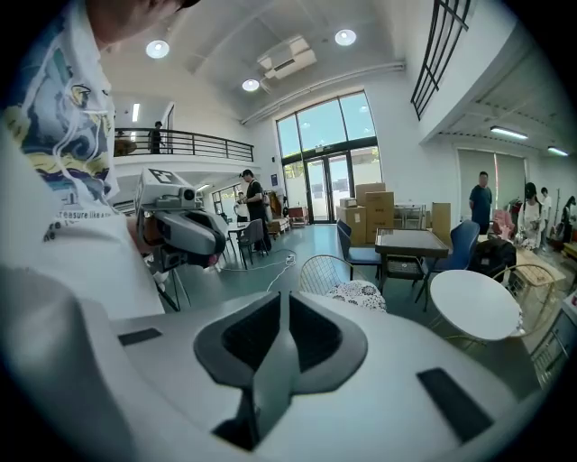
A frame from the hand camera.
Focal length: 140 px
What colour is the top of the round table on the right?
The top of the round table is white.
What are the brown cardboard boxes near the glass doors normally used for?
Packing and storing things
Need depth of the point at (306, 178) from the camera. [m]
About 4.70m.
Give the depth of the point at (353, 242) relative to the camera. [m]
About 3.02m.
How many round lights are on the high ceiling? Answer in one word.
Three
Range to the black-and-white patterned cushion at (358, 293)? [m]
About 0.73m.
